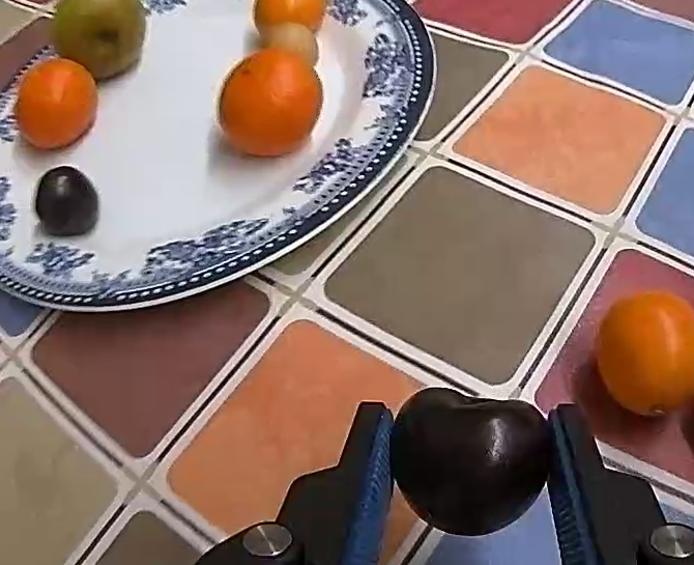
**Question:** Please compute the straight-line distance between the blue-and-white plate at [364, 169] and the dark plum at [65, 200]. Give it in cm.
**Answer:** 10.9 centimeters.

**Question:** Where along the depth axis is the blue-and-white plate at [364, 169], counting from the camera (cm)?
**Answer:** 21.1 centimeters.

**Question:** the camera and the dark plum at [65, 200] more than 40 centimeters apart? (Y/N)
**Answer:** N.

**Question:** Can you tell how far the spot at pixel [458, 523] is from the camera (cm)?
**Answer:** 10.9 centimeters.

**Question:** Distance of the spot at pixel [36, 463] from the lens (cm)?
**Answer:** 18.1 centimeters.

**Question:** Of the spot at pixel [163, 408] and the spot at pixel [455, 152], which sits deeper in the scene?
**Answer:** The spot at pixel [455, 152].

